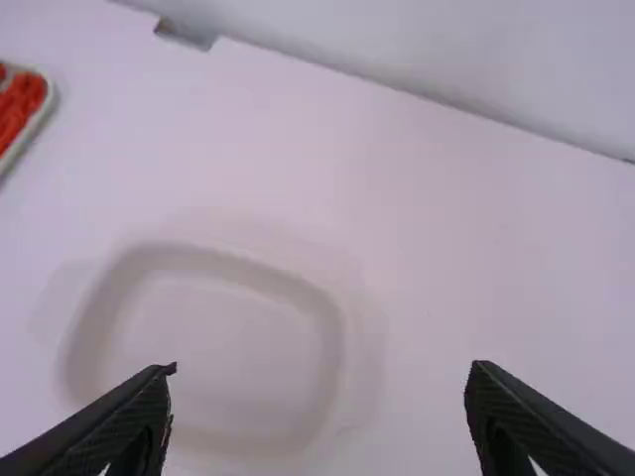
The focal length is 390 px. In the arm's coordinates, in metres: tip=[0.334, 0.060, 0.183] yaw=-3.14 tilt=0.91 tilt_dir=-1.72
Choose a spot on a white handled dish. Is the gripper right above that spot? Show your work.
White handled dish: at (203, 298)
Spot straight below the gripper: (268, 412)
Gap right in the image ≈ -0.056 m
Gap up in the image ≈ 0.085 m
Image right, in the arm's axes = (cos(yaw), sin(yaw)) = (cos(-3.14), sin(-3.14)) = (-1.000, -0.002)
Image up, in the arm's axes = (-sin(yaw), cos(yaw)) = (0.002, -1.000)
Move = gap right * image right + gap up * image up = -0.056 * (-1.000, -0.002) + 0.085 * (0.002, -1.000) = (0.056, -0.085) m
New position = tip + move = (0.334, 0.060) + (0.056, -0.085) = (0.390, -0.025) m
Distance to move = sqrt(0.056^2 + (-0.085)^2) = 0.102 m
Lined up (within 0.02 m)? 0.102 >= 0.02, so no
